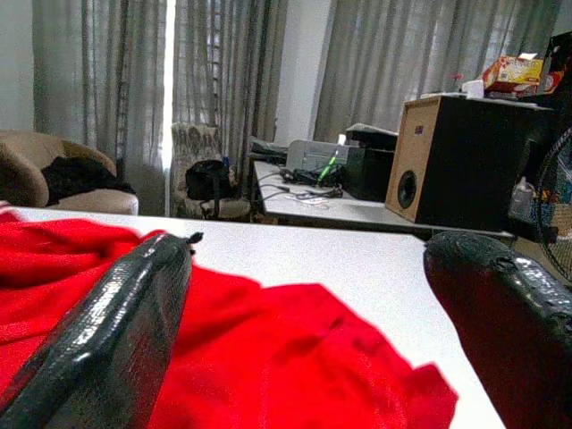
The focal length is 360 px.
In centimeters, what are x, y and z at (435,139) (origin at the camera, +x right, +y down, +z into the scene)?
(39.1, -18.5, 93.6)

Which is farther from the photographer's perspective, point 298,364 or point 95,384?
point 298,364

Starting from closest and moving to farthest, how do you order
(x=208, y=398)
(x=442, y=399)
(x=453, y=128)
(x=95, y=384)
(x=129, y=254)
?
(x=95, y=384), (x=129, y=254), (x=208, y=398), (x=442, y=399), (x=453, y=128)

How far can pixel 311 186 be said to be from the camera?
142.9cm

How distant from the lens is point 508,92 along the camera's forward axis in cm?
113.7

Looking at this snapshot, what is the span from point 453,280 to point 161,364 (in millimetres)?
71

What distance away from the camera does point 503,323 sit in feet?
0.24

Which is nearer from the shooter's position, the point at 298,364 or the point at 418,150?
the point at 298,364

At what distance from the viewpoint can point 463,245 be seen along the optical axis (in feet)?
0.29

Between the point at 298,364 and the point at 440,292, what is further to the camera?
the point at 298,364

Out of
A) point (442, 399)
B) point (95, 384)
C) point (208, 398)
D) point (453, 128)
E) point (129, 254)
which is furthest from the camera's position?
point (453, 128)

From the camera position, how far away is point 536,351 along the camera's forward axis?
6.5 cm

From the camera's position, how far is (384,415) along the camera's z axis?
0.715 ft

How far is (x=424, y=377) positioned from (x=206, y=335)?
6.79 inches

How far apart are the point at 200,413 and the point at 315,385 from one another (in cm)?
8.1

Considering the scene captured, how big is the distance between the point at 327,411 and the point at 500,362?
0.527 ft

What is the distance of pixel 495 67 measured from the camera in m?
1.14

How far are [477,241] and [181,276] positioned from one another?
0.236 ft

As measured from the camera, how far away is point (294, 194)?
1.16 meters

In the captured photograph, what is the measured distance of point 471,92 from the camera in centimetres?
100.0

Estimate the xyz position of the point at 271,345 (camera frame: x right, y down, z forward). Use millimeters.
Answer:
(-10, 93, 249)

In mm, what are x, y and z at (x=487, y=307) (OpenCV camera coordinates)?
(43, 21, 77)
